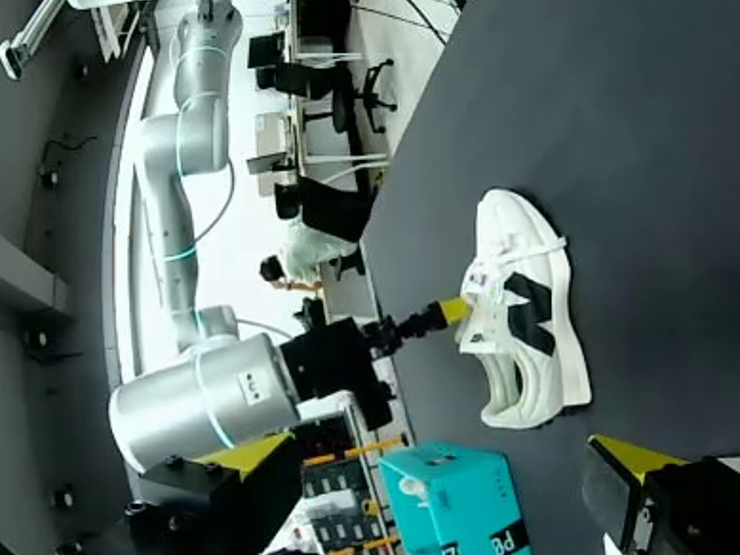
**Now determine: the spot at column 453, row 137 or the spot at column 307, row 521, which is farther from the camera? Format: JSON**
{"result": "spot at column 307, row 521"}

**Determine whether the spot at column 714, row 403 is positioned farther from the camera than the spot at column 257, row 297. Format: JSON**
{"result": false}

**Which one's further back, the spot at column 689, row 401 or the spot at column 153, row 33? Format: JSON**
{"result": "spot at column 153, row 33"}

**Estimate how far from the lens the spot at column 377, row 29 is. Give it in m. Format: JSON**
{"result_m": 3.37}

